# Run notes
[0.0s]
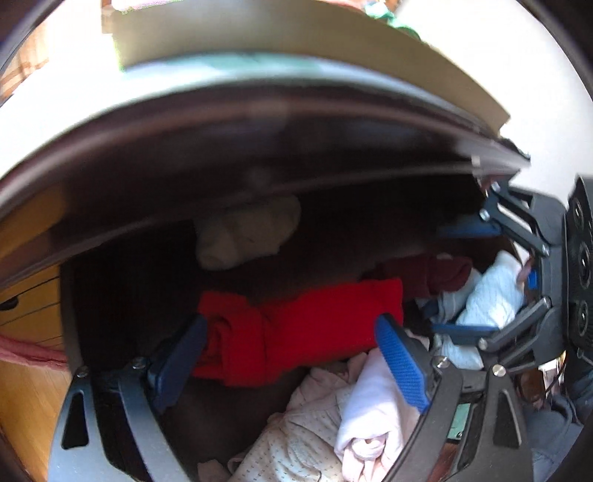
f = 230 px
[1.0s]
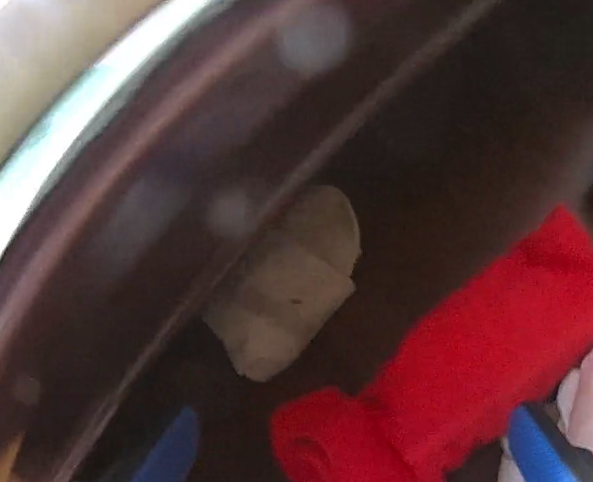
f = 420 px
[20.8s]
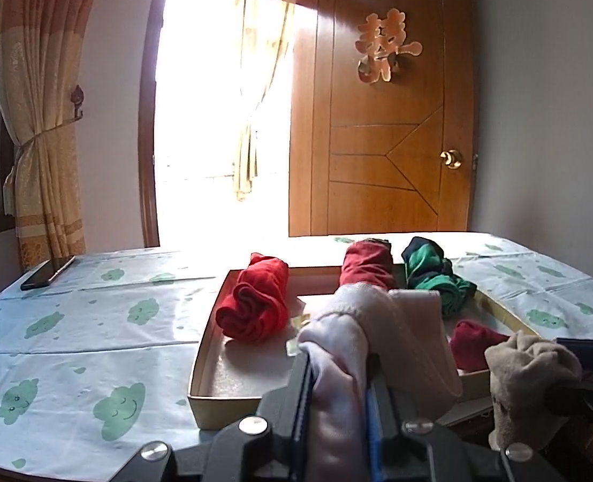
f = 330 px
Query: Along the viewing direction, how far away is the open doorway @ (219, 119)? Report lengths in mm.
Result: Approx. 2497 mm
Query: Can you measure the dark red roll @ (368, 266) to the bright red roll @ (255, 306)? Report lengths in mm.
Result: Approx. 140 mm
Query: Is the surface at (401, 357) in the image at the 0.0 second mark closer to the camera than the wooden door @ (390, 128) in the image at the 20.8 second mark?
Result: Yes
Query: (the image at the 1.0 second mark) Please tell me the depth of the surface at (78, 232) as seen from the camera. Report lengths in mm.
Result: Approx. 82 mm
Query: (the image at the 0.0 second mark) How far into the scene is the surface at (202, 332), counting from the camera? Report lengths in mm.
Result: Approx. 107 mm
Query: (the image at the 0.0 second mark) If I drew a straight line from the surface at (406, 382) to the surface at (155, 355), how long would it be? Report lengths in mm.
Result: Approx. 99 mm
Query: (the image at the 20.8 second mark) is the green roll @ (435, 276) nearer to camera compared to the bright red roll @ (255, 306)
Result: No
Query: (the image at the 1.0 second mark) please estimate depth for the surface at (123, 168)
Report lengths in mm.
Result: Approx. 83 mm
